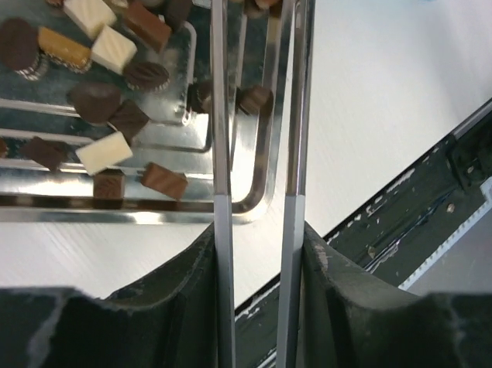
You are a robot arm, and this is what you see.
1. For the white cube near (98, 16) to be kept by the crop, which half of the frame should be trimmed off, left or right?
Right
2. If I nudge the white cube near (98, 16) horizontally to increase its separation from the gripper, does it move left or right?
Left
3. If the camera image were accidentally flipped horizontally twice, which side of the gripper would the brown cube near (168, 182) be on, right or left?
Left
